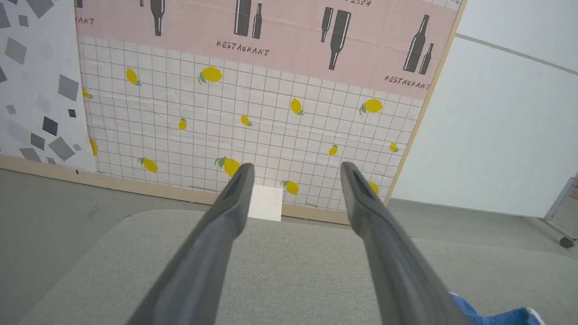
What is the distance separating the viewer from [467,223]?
46.69 inches

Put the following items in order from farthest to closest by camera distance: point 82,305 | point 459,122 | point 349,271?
point 459,122, point 349,271, point 82,305

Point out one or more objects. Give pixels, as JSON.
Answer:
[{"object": "shorts", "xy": [515, 318]}]

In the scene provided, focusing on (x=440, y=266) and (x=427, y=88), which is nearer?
(x=440, y=266)

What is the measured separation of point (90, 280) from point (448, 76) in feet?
4.129

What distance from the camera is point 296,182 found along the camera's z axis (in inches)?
36.39

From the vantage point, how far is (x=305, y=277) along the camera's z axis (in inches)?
12.49

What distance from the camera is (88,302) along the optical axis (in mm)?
244

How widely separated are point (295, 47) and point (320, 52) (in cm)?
8.5

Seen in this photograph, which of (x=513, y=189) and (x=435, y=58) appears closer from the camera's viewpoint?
(x=435, y=58)

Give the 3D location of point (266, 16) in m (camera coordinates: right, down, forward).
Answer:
(-0.069, -0.435, 0.686)

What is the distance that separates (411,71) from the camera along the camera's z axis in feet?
2.493

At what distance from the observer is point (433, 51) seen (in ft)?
2.414

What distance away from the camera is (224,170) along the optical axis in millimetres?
900

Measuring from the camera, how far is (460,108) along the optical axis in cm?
98.4

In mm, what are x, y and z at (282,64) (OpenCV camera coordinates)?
(-22, -303, 744)

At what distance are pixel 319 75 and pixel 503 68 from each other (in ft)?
2.795

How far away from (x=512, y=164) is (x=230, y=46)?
147.3 centimetres
